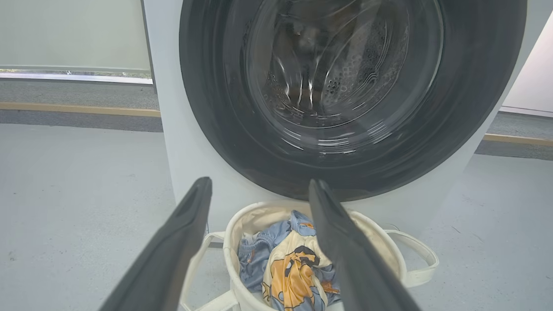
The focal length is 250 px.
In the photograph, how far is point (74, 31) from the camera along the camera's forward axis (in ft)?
3.52

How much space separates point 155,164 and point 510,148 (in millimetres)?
1686

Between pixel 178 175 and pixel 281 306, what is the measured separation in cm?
31.1

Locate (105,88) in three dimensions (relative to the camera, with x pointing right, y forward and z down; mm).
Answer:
(-830, 1155, -326)

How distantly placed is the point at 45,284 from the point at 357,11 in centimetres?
83.7

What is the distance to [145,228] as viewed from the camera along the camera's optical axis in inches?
26.73

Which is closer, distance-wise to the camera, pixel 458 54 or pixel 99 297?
pixel 458 54

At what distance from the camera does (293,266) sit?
0.40 m

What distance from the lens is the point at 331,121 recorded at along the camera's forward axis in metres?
0.49

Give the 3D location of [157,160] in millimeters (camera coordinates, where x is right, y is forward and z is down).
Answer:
(-482, 974, 22)

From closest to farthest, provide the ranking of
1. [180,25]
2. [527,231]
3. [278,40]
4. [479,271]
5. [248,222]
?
[180,25]
[278,40]
[248,222]
[479,271]
[527,231]

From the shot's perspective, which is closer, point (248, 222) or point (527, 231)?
point (248, 222)

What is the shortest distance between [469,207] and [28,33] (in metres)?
2.03

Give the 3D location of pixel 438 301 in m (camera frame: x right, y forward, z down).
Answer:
(0.381, 0.578, 0.343)

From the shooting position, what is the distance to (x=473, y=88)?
372mm

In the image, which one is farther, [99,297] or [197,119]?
[99,297]

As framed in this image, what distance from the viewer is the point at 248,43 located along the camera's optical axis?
385 mm

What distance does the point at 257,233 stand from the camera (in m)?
0.53

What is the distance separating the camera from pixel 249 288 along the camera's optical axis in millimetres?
445

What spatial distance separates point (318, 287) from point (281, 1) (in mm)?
462

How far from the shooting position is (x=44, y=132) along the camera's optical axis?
1.07m

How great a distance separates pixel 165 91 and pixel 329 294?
45.6 cm

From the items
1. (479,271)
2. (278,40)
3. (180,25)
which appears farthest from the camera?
(479,271)
